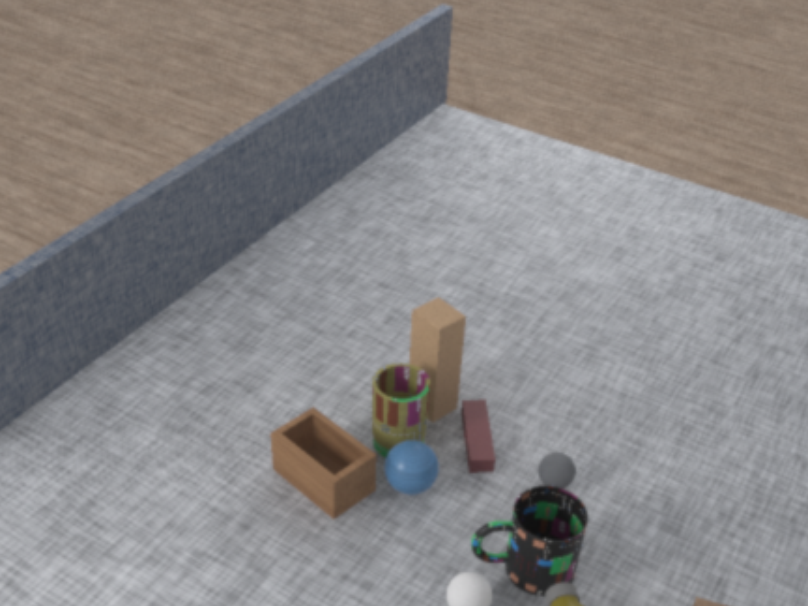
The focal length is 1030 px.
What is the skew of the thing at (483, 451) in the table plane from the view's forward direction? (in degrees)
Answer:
4°.
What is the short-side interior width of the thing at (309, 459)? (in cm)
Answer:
4.4 cm.
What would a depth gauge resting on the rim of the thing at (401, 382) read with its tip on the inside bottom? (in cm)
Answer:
8.8 cm.
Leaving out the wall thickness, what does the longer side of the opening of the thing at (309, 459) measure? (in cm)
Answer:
8.2 cm.
